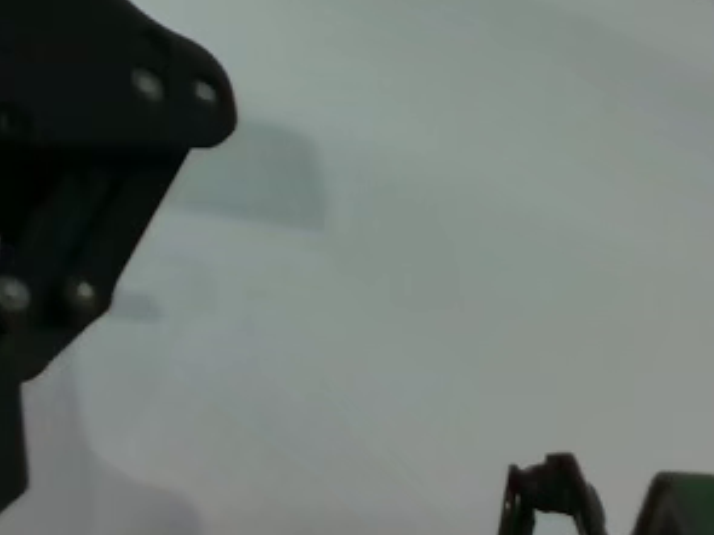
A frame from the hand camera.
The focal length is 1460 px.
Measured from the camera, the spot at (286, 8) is 56 cm away.
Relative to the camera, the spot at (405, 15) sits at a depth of 60 cm.
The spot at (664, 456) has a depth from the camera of 45 cm.
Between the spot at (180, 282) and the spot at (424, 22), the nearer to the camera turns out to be the spot at (180, 282).
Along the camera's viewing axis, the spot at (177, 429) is 37 cm out.
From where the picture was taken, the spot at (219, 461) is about 36 cm away.
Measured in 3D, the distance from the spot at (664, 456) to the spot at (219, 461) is 16 cm.
